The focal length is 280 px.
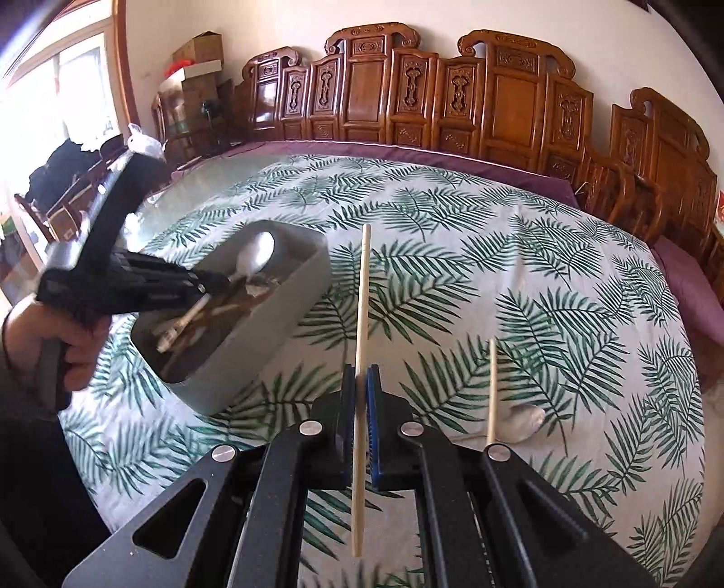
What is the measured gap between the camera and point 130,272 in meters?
0.141

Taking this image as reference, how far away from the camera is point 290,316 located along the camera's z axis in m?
0.249

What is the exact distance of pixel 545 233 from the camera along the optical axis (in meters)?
0.369

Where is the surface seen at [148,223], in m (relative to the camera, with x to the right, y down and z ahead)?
(-0.515, -0.200, 0.510)

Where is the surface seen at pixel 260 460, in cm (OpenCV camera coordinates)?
(-2.8, 4.3, 6.5)

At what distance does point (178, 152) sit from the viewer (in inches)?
50.63

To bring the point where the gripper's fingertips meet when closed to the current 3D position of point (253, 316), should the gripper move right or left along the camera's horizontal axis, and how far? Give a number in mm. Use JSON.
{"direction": "left", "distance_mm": 83}

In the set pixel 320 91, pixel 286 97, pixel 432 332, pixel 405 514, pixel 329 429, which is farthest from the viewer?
pixel 286 97

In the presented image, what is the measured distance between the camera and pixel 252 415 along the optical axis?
0.657 ft

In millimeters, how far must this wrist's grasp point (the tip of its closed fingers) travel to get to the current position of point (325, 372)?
105

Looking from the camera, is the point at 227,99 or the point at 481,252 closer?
the point at 481,252

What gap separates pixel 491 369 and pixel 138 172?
11.64 inches

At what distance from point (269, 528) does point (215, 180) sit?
0.813 meters

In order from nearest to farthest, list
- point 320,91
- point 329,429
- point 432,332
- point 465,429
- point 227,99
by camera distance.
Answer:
point 329,429 → point 465,429 → point 432,332 → point 320,91 → point 227,99

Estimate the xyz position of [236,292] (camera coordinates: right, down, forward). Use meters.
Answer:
(-0.130, -0.014, 0.271)

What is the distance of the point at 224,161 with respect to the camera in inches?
31.52

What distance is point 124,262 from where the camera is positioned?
0.151 m

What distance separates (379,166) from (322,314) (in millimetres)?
454

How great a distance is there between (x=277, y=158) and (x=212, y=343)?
2.154ft

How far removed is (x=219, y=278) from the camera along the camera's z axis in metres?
0.237

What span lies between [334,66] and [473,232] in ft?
4.493

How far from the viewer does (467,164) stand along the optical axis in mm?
907

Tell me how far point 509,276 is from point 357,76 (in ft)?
4.416

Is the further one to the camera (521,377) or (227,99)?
(227,99)

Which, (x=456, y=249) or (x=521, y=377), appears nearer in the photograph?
(x=521, y=377)

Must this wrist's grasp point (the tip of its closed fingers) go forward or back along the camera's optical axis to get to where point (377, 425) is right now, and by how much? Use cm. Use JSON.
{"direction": "back", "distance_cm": 5.3}

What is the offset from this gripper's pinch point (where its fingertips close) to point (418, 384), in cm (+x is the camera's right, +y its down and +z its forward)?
(4.6, 2.7, 8.6)
